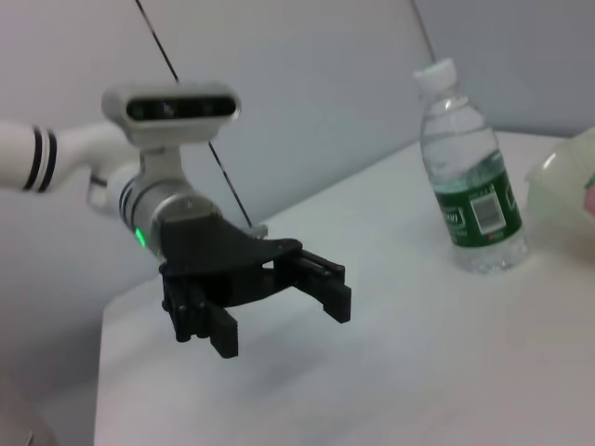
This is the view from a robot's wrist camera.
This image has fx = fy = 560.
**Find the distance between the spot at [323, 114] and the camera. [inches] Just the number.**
33.8

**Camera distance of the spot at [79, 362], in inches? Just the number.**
32.4

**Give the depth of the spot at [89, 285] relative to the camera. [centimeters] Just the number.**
80.3

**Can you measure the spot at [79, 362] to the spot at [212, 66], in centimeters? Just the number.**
46.8

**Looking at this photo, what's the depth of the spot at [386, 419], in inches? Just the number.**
14.4

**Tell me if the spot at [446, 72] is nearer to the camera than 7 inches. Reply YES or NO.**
NO.

